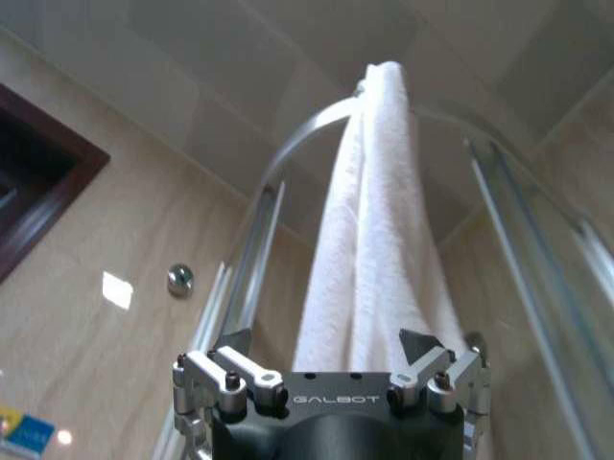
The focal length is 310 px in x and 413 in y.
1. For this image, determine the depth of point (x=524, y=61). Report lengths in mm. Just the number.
1047
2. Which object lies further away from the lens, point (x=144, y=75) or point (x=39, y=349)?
point (x=144, y=75)
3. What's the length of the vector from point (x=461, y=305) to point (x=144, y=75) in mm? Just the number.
1449
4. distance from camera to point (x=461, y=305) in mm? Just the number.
1239
